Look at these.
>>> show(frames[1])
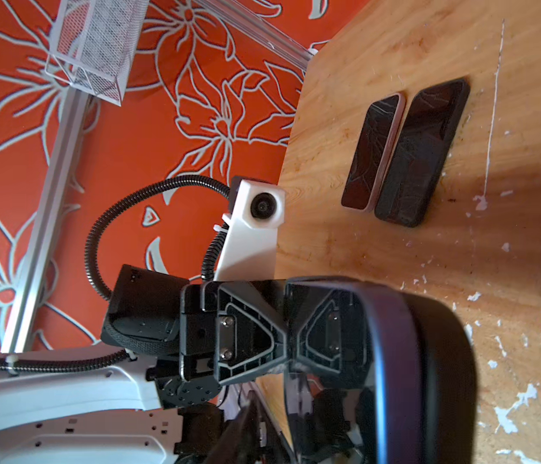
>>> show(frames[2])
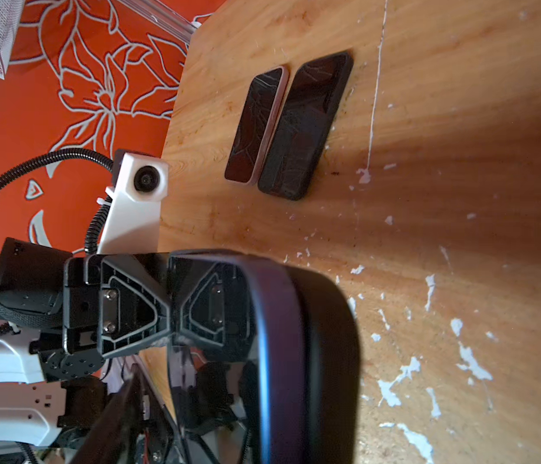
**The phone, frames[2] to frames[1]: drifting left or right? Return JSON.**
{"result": "right"}

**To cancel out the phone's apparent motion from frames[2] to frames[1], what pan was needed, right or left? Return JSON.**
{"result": "right"}

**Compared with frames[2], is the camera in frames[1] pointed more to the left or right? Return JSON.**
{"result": "left"}

